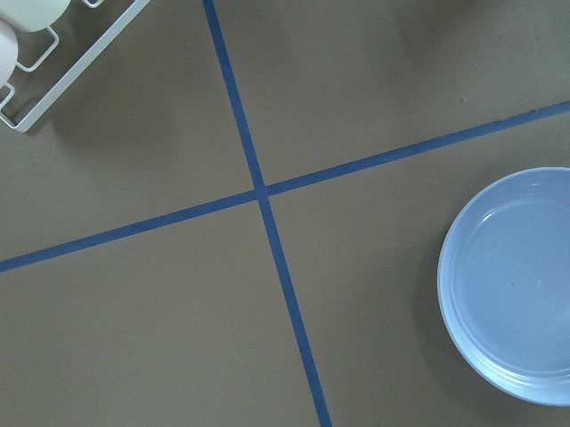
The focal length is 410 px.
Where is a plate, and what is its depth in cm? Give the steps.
Location: (517, 286)
Edge pixels: (503, 178), (503, 390)
Span in the image = 390 − 178 = 212 px
Actual span ≈ 18.0 cm
Depth = focal length × actual span ÷ span in the image = 410 × 18.0 ÷ 212 = 34.8 cm
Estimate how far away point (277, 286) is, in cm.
37.2
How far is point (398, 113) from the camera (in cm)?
38.1
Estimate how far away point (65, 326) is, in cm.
37.4
